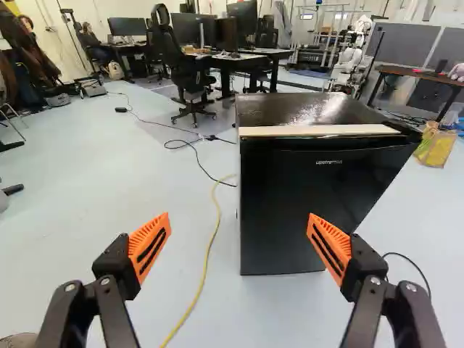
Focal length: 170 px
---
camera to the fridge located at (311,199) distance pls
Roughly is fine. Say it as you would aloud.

twenty-one inches

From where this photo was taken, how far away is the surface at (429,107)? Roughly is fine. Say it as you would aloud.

ninety-two inches

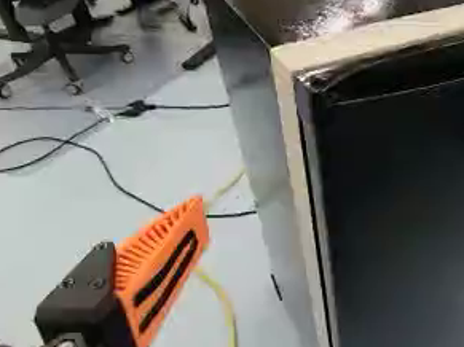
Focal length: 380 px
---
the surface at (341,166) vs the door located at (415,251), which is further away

the door located at (415,251)

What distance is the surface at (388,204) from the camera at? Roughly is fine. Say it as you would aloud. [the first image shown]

fifty inches

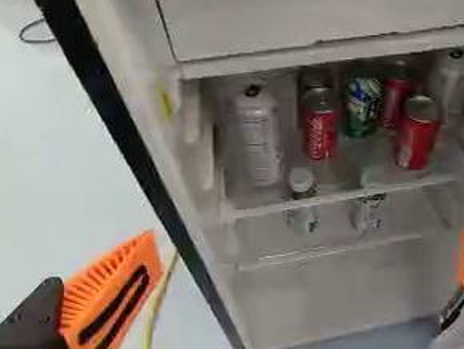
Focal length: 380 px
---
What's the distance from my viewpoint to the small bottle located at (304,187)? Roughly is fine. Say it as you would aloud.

twenty-three inches

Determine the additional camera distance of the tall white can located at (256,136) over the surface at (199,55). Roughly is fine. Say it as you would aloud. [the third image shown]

five inches

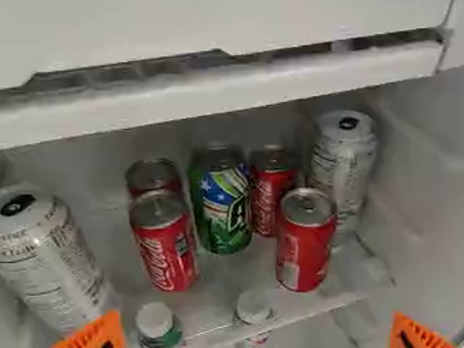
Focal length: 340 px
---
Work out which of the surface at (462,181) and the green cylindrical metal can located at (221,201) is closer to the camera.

the surface at (462,181)

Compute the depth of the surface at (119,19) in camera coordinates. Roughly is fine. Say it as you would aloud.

six inches

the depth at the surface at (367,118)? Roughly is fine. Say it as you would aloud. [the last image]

thirteen inches

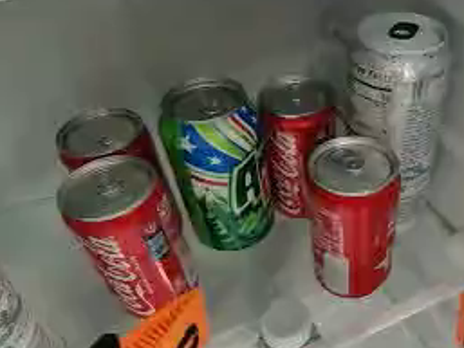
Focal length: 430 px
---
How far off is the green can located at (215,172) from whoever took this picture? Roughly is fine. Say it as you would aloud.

eleven inches

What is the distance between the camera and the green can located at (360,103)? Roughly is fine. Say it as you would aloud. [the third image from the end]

twenty-one inches

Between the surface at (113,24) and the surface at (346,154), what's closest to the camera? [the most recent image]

the surface at (346,154)

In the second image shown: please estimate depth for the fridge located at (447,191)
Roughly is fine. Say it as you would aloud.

thirteen inches

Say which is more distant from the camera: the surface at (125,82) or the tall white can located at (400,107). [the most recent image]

the surface at (125,82)

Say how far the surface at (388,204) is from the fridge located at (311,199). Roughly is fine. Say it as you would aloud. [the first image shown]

forty-six inches

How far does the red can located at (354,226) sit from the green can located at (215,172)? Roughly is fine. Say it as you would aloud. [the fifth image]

four inches

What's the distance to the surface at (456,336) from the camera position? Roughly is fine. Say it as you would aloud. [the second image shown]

twenty-two inches

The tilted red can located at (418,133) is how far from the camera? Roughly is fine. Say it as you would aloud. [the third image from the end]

nineteen inches

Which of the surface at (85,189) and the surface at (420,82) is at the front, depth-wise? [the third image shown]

the surface at (420,82)

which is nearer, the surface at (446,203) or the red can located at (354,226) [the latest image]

the red can located at (354,226)

